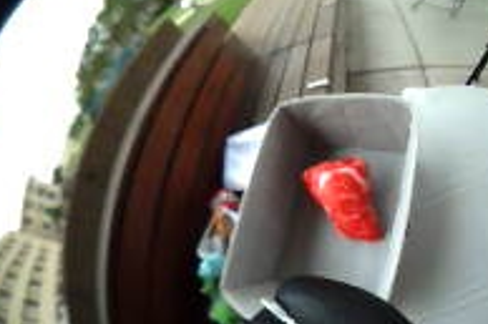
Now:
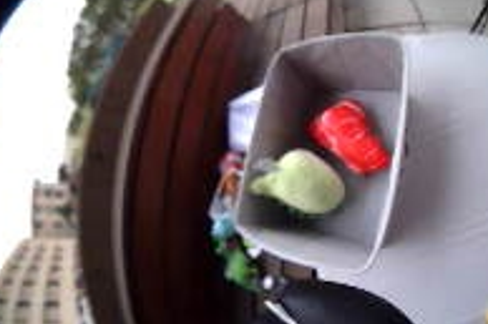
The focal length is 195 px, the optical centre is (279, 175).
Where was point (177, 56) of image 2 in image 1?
[179, 86]
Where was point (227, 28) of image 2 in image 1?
[231, 63]
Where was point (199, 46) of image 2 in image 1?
[203, 78]
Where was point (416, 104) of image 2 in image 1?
[418, 170]
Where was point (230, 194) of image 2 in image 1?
[219, 235]
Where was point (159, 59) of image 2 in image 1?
[162, 86]
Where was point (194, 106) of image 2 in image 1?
[192, 138]
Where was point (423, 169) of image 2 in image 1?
[420, 233]
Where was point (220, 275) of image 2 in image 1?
[203, 313]
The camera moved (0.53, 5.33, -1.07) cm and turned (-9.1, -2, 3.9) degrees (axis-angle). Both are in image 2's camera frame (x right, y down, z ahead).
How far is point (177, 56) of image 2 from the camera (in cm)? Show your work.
Same point in image 1: (179, 86)
Lens distortion: too large to triangulate
Depth ≈ 88.4 cm
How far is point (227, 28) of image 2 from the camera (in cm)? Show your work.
Same point in image 1: (231, 63)
Lens distortion: too large to triangulate
Depth ≈ 109.8 cm
